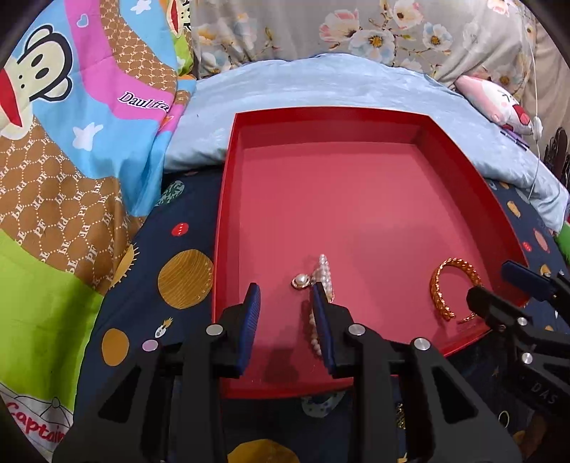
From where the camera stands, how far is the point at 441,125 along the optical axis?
33.0 cm

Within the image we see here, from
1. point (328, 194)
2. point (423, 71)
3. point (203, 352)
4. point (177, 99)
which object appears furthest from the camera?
point (423, 71)

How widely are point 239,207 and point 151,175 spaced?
0.501 ft

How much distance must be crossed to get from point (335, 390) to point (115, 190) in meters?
0.27

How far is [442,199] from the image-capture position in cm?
19.2

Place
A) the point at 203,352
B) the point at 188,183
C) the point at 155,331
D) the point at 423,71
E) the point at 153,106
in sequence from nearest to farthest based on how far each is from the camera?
the point at 203,352 → the point at 155,331 → the point at 188,183 → the point at 153,106 → the point at 423,71

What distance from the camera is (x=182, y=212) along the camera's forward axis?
0.23 m

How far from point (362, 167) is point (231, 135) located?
0.461ft

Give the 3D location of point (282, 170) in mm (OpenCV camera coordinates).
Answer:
(-3, -64, 221)

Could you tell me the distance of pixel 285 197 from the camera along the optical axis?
0.658ft

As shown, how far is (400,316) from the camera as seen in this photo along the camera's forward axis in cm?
13.4

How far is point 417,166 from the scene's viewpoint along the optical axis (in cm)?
22.1

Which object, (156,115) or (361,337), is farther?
(156,115)

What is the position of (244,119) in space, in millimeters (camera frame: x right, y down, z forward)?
(-45, -123, 216)

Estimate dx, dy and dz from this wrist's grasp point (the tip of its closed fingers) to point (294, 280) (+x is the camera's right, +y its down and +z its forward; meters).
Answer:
(0.007, 0.000, 0.023)

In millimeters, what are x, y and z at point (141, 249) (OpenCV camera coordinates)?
(-152, 19, 195)

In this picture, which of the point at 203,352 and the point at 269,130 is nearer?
the point at 203,352

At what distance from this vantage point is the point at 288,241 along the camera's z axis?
0.17 meters

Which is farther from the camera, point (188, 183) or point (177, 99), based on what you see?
point (177, 99)

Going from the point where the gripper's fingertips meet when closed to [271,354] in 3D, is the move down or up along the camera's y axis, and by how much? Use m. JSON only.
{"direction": "down", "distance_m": 0.044}

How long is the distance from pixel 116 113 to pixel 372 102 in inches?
19.64

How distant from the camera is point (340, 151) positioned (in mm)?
236

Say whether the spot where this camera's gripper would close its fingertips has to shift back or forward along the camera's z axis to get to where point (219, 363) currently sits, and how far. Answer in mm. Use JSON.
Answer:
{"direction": "back", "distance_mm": 67}

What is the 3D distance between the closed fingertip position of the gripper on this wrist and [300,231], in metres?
0.06

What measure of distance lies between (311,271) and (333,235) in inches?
1.44

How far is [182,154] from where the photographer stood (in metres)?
0.26
